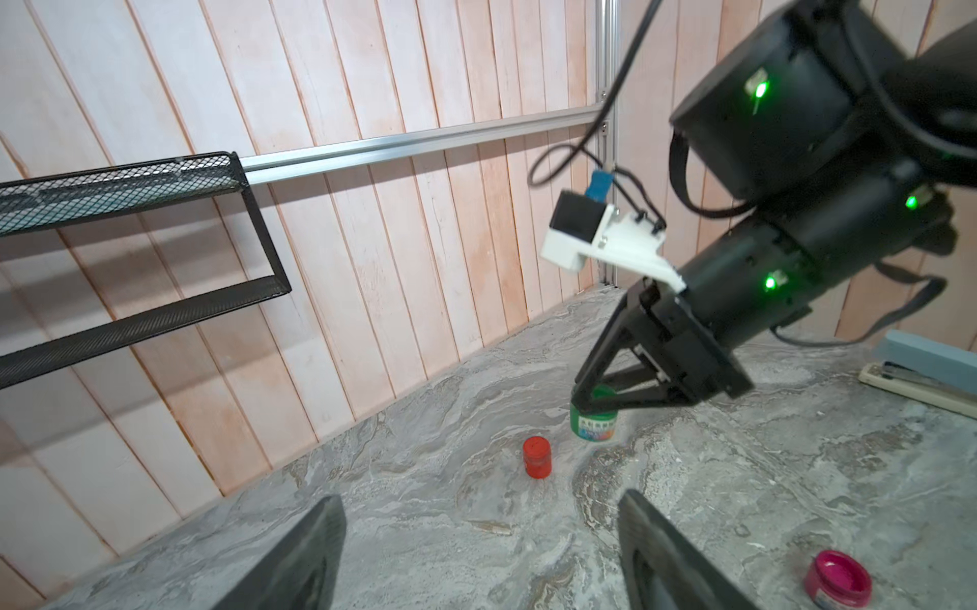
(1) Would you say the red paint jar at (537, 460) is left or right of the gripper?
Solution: The red paint jar at (537, 460)? right.
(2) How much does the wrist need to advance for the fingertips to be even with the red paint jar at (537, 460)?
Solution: The red paint jar at (537, 460): 21.6 cm.
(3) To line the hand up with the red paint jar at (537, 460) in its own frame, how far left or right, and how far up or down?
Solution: Move 6.6 cm to the right and 23.3 cm down.
